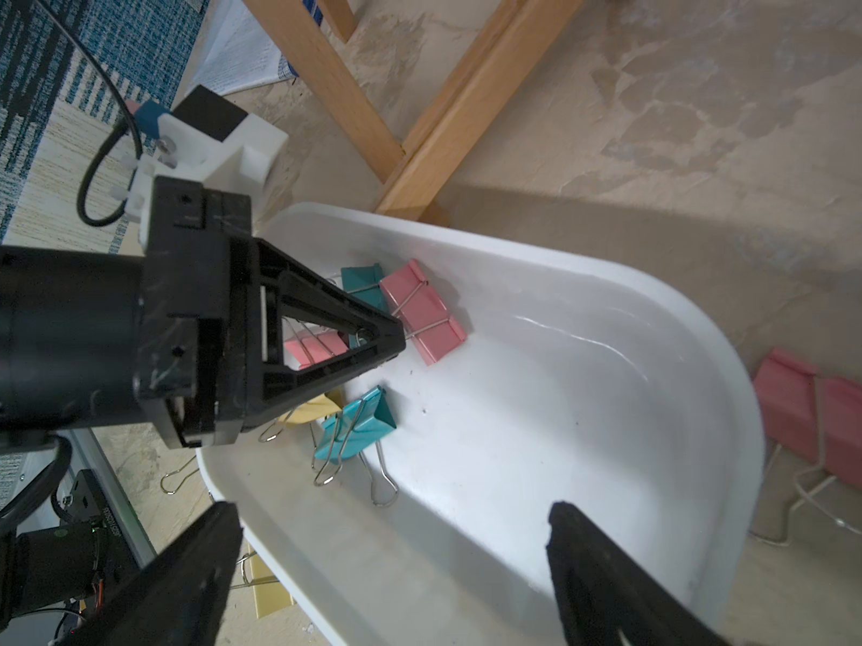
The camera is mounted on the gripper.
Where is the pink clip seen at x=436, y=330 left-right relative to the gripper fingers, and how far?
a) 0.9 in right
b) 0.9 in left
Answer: a) 0.9 in right
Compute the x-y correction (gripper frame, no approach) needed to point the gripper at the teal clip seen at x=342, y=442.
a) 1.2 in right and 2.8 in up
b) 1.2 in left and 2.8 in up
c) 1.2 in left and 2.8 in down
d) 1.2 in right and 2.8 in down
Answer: c) 1.2 in left and 2.8 in down
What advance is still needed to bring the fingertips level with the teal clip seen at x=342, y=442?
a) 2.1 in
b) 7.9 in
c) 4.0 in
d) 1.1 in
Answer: c) 4.0 in
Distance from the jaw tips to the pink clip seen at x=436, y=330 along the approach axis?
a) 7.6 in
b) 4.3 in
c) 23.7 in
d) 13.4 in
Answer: b) 4.3 in
